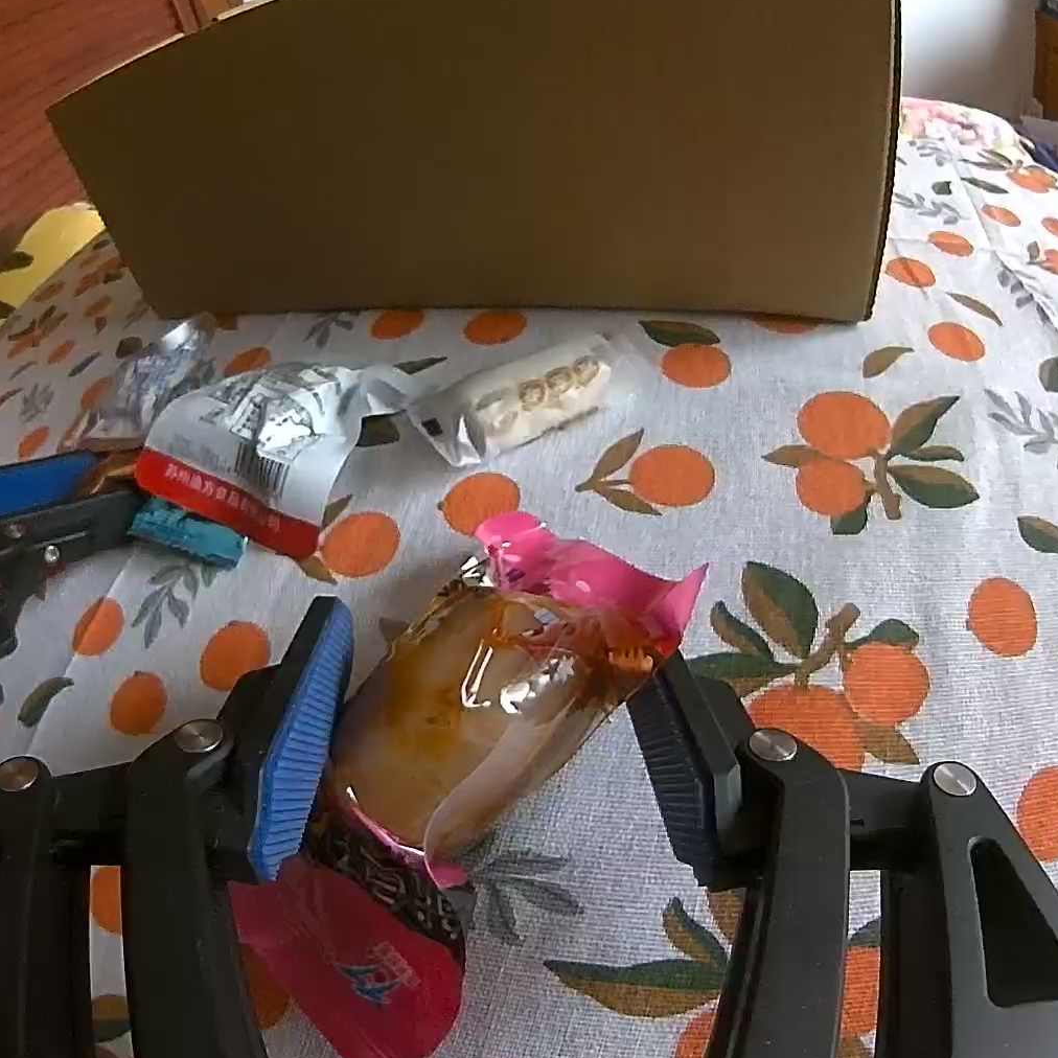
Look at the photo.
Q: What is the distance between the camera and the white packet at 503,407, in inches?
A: approximately 6.6 in
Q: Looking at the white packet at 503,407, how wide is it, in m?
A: approximately 0.022 m
